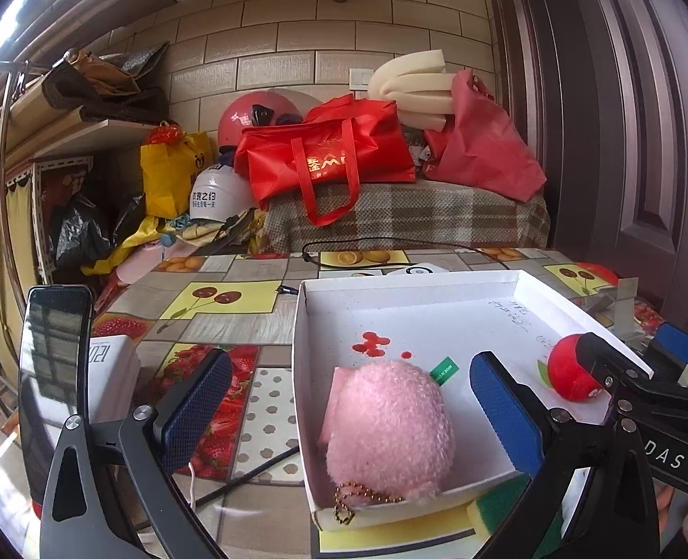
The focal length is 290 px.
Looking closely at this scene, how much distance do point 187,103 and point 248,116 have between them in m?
0.41

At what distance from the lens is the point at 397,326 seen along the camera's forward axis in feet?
0.98

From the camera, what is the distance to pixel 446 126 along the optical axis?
672mm

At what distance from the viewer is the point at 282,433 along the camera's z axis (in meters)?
0.18

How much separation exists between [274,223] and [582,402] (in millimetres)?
643

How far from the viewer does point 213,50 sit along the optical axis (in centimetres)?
70.0

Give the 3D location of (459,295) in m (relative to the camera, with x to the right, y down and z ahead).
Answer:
(0.147, 0.020, 0.343)

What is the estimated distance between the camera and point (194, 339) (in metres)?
0.28

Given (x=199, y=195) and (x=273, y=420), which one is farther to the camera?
(x=199, y=195)

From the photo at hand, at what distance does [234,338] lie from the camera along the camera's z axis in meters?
0.29

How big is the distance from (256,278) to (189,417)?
15.15 inches

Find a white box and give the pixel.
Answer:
(110, 371)

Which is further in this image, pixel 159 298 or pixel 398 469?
pixel 159 298

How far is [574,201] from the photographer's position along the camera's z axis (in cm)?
59.1

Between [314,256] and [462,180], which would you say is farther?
[462,180]

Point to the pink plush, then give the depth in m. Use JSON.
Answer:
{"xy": [387, 436], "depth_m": 0.109}

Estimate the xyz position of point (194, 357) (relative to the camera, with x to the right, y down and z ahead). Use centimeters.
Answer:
(-15.2, 7.8, 25.4)

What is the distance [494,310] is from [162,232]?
783 mm

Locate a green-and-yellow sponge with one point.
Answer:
(498, 506)

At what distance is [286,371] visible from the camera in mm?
246
